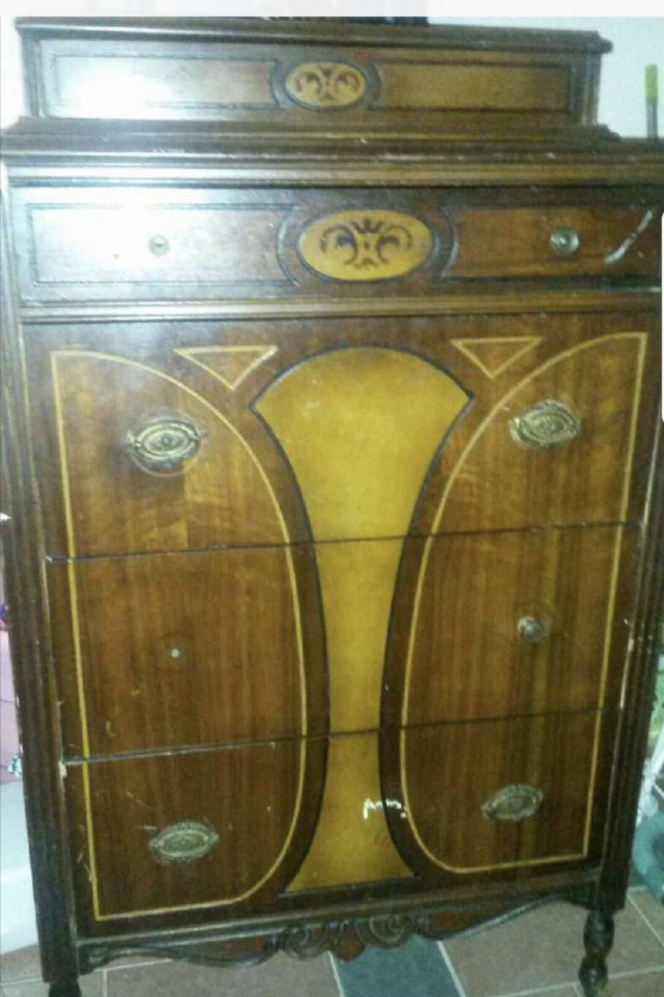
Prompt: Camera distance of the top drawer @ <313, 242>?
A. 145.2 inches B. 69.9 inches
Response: B.

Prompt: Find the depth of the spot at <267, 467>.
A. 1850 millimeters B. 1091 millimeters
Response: A.

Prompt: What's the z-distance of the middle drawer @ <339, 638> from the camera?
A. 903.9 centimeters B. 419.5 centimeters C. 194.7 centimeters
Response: C.

